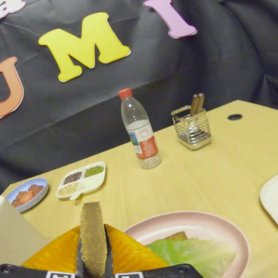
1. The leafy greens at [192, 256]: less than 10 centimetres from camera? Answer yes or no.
no
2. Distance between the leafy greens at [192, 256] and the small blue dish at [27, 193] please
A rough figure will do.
55 centimetres
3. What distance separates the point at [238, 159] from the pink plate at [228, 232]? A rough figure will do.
23 centimetres
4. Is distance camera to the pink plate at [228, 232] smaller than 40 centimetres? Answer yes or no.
yes
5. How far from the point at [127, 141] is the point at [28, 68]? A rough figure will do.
63 centimetres
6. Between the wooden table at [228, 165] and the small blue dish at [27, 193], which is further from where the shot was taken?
the small blue dish
